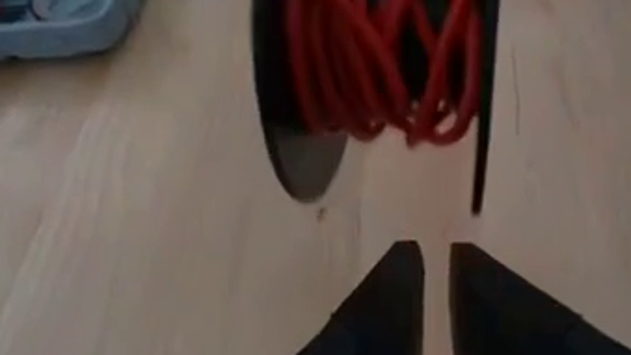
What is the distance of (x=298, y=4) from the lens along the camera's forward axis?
0.100 metres

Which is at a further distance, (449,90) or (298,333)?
(298,333)

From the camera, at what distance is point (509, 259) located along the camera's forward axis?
203mm

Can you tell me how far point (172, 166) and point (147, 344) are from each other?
7.8cm

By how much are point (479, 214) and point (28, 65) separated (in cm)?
23.6

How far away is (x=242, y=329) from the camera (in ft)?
0.678

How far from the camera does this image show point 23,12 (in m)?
0.322

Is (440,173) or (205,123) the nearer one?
(440,173)

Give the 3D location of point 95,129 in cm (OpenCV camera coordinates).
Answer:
(-9.7, -2.2, 28.0)

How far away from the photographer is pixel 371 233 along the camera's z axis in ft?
0.723

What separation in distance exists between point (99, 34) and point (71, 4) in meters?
0.029

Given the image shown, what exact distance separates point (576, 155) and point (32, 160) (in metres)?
0.228

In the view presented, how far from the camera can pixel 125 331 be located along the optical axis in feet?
0.705

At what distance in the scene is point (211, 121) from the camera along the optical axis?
0.270m

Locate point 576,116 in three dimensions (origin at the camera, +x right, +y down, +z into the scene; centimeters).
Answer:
(10.6, -2.5, 23.5)

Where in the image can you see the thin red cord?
(380, 15)

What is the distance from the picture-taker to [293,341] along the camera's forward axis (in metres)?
0.201

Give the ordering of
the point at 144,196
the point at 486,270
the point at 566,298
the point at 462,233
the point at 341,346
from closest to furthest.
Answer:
the point at 341,346 < the point at 486,270 < the point at 566,298 < the point at 462,233 < the point at 144,196
